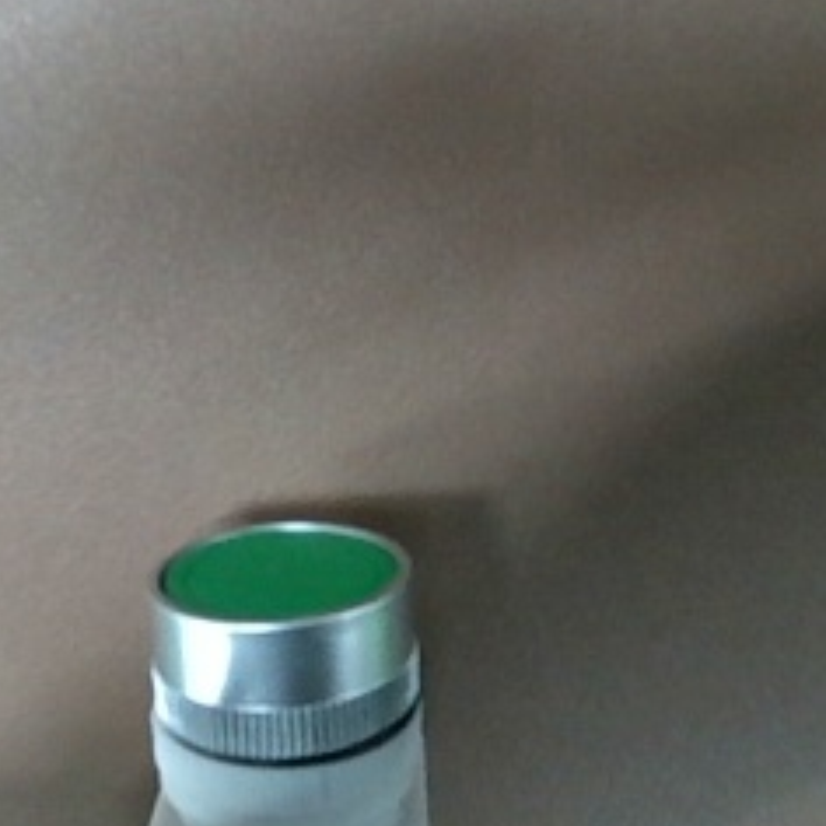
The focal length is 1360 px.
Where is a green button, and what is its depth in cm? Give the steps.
Pixel: (274, 575)
Edges: (166, 574), (400, 574)
Apparent size = 400 - 166 = 234 px
True size ≈ 2.5 cm
Depth = focal length · true size / apparent size = 1360 · 2.5 / 234 = 14.5 cm
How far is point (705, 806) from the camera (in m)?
0.172
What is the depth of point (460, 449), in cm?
15.6
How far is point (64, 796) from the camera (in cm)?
16.8
